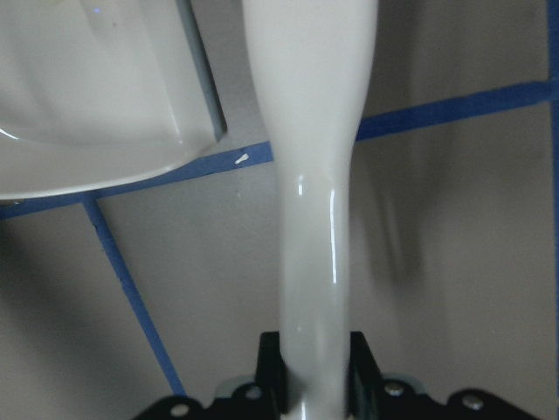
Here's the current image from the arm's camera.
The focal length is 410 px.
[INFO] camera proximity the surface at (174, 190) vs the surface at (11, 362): The surface at (174, 190).
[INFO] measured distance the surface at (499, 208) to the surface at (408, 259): 4.9 cm.
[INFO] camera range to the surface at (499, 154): 17.9 cm.
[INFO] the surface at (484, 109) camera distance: 17.3 cm.
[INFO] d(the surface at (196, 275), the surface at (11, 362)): 18.8 cm.
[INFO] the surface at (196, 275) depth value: 23.8 cm.
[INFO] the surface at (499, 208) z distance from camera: 18.9 cm.
